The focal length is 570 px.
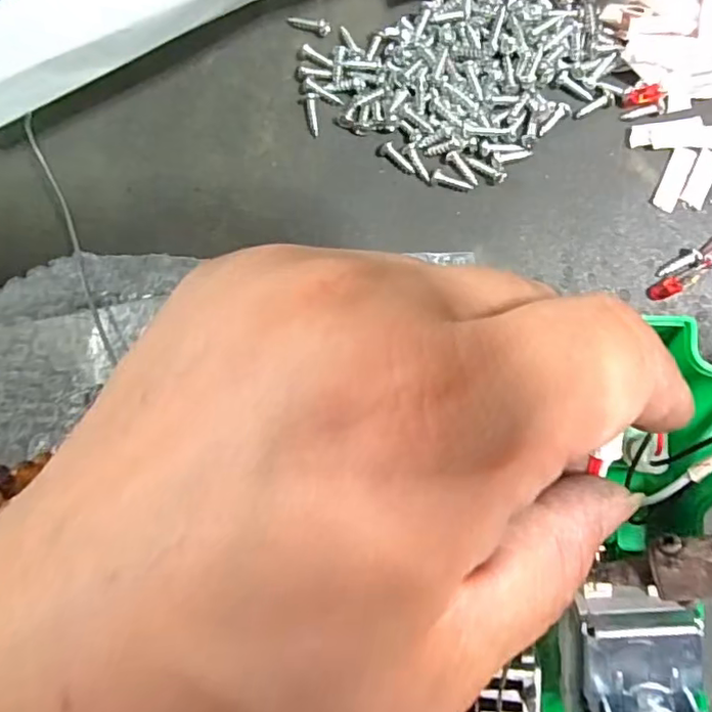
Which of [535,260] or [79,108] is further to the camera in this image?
[79,108]

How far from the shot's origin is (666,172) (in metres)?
0.165

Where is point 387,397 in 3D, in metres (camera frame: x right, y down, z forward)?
(0.005, 0.004, 0.075)

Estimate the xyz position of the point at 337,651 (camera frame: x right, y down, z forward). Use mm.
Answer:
(-1, 35, 81)

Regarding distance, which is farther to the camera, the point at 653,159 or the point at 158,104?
the point at 158,104

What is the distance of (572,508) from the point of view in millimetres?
117

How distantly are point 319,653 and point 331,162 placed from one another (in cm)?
14.3

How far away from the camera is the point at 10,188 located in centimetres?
19.6

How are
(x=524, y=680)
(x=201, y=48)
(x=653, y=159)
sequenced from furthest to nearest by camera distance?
(x=201, y=48), (x=653, y=159), (x=524, y=680)

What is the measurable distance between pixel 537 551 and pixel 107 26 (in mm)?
157

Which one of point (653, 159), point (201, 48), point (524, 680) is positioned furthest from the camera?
point (201, 48)

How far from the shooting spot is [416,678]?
0.091 metres

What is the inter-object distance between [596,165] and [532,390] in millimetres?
126

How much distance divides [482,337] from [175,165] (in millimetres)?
147

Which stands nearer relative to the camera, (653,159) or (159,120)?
(653,159)

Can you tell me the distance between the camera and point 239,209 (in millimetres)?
187

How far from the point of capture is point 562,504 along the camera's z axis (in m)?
0.116

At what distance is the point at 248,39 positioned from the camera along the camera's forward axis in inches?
7.31

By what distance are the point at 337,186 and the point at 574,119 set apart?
8.3 cm

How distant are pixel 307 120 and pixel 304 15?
0.127ft

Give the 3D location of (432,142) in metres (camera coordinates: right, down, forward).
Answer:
(0.025, -0.070, 0.173)

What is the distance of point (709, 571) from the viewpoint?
0.396 feet

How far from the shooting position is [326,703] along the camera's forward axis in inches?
3.35
